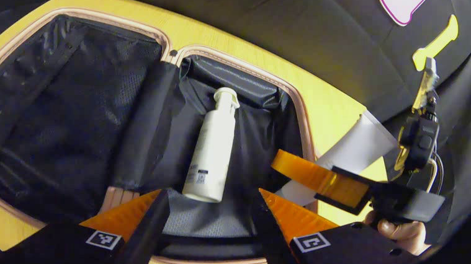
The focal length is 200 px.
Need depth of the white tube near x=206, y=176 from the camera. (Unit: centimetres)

Around 20.6 centimetres.

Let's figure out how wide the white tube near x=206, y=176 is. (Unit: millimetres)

Looks like 41 millimetres.

